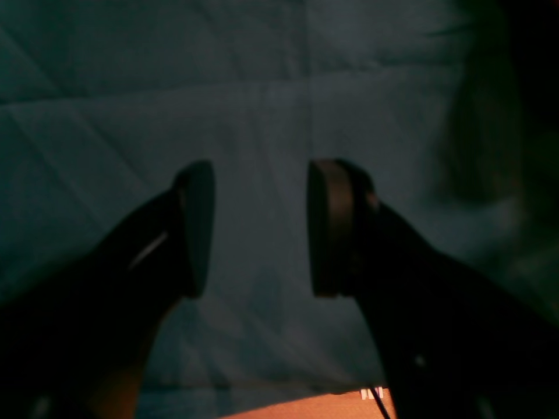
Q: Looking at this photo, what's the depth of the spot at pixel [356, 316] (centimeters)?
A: Approximately 17.3 centimeters
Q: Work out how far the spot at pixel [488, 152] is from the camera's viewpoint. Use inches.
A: Approximately 6.5 inches
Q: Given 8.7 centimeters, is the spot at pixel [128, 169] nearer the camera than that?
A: No
